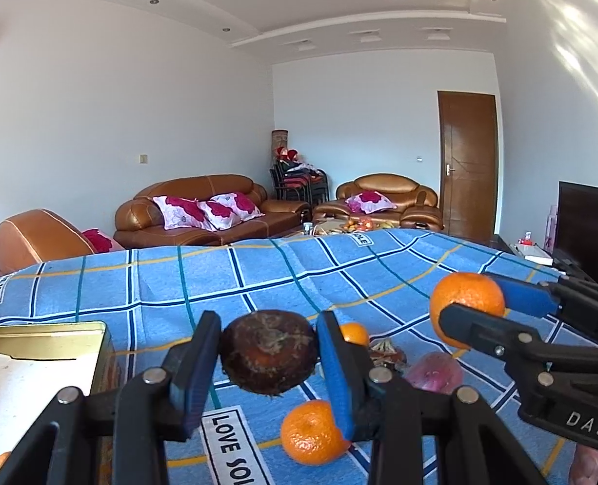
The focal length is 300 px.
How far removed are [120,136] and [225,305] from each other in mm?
2706

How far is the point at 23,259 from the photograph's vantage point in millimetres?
875

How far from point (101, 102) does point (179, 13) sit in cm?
142.8

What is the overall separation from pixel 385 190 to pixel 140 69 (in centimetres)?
320.3

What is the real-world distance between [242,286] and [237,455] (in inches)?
9.98

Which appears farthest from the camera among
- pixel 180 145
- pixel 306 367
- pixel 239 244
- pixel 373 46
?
pixel 373 46

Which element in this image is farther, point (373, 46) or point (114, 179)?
point (373, 46)

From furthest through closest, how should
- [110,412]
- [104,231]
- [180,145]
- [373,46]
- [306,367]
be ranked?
1. [373,46]
2. [180,145]
3. [104,231]
4. [306,367]
5. [110,412]

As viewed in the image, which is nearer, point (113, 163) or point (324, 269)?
point (324, 269)

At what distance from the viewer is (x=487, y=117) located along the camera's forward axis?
3330mm

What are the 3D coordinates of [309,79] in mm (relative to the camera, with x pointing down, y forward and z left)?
(-2553, 4188, -217)

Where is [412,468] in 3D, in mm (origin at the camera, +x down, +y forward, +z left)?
(47, 46, -26)

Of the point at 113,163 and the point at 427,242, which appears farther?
the point at 113,163

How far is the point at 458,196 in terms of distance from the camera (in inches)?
149.15

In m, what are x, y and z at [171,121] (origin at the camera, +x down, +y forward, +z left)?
(-1.322, 2.823, 1.345)

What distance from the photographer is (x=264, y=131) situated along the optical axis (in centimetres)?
432.8

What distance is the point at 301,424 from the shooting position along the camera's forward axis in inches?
6.41

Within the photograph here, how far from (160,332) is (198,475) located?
0.194m

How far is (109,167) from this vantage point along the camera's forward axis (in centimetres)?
225.2

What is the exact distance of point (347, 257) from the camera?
0.484 m

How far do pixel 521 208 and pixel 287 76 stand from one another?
3.945m

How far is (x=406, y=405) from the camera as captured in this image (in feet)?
0.216

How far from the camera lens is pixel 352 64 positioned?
3880 mm
